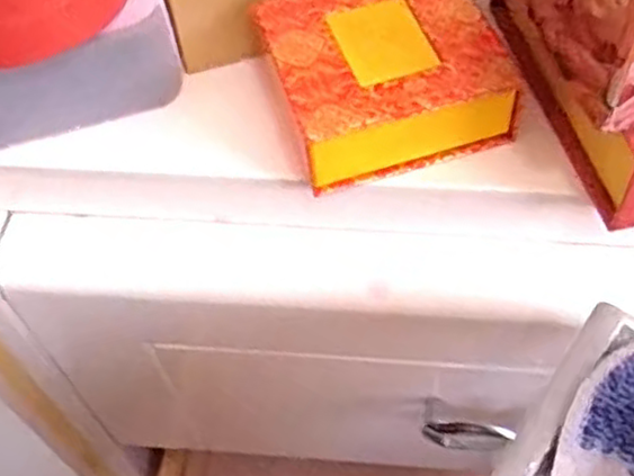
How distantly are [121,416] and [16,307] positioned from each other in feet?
0.374

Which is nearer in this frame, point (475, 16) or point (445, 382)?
point (475, 16)

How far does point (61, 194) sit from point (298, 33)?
11.7 cm

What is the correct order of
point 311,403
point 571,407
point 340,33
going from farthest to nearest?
point 311,403, point 340,33, point 571,407

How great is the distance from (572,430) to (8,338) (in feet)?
0.816

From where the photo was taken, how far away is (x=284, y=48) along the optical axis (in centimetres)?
27.9

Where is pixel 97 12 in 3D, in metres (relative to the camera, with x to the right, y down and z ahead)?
(-0.075, -0.077, 0.269)

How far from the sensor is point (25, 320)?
13.51 inches

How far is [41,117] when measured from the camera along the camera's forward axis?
0.967ft

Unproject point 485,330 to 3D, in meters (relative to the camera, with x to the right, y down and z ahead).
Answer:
(0.067, 0.037, 0.310)

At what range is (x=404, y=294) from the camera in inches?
11.98

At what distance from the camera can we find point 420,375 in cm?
38.0

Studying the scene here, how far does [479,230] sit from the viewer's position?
0.967ft

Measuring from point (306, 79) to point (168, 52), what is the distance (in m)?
0.061

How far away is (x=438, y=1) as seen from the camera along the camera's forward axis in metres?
0.288

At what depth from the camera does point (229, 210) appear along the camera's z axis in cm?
30.9

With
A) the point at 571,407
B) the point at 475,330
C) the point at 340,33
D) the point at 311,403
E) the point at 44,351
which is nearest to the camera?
the point at 571,407

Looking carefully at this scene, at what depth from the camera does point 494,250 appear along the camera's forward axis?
0.975ft

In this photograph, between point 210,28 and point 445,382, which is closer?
point 210,28

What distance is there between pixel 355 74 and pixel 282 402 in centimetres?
22.7

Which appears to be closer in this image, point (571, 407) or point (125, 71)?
point (571, 407)

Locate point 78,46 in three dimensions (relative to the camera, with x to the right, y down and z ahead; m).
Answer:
(-0.082, -0.066, 0.271)

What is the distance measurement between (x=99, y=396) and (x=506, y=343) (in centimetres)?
21.2
